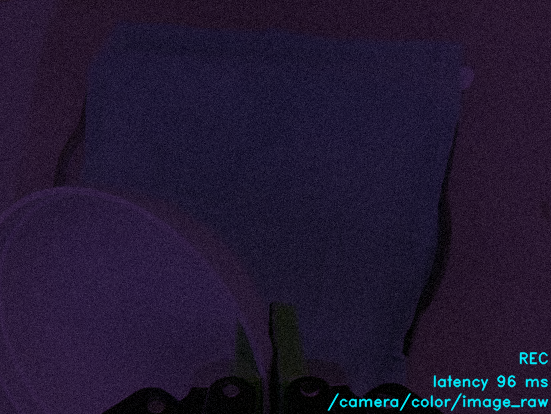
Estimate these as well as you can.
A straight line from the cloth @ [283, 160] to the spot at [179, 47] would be 17.3 cm long.
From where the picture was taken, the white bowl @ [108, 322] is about 17.5 cm away.
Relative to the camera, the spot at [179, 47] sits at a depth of 49.7 cm.
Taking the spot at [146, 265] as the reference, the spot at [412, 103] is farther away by 24.6 cm.
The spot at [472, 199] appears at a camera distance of 41.6 cm.
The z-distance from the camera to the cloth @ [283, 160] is 46.2 cm.
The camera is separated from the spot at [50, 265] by 16.3 cm.
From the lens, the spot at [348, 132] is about 43.8 cm away.
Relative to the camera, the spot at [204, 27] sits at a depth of 49.7 cm.
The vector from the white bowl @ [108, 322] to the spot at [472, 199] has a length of 34.6 cm.
